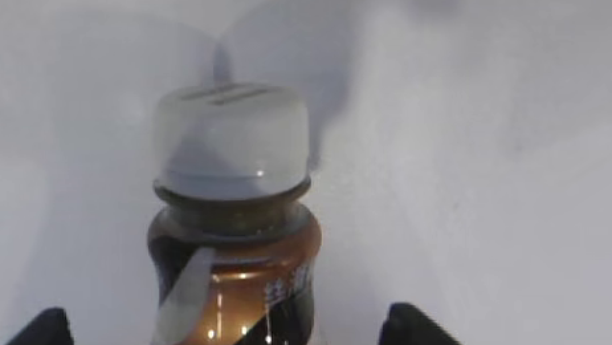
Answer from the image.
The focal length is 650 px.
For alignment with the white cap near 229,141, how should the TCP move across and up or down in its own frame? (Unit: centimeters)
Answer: right: 0.2, up: 3.1
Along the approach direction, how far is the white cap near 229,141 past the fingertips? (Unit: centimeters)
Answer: 1.4
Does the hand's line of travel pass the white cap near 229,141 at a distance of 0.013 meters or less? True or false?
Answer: false
